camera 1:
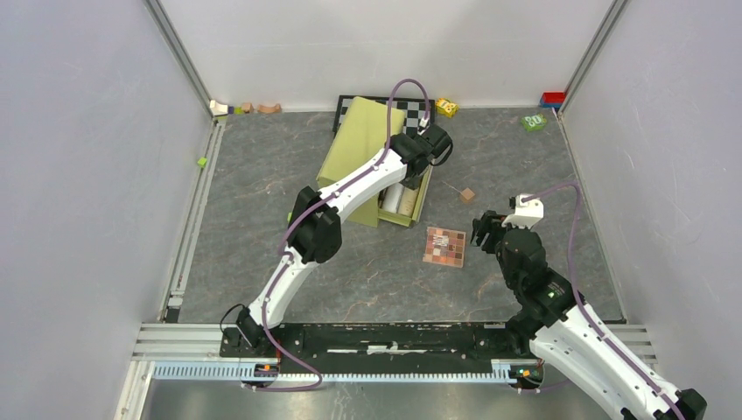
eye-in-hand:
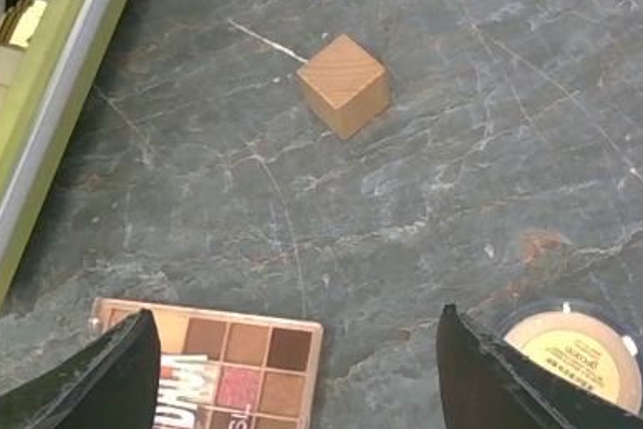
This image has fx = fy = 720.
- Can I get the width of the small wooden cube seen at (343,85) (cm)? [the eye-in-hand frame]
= 3.8
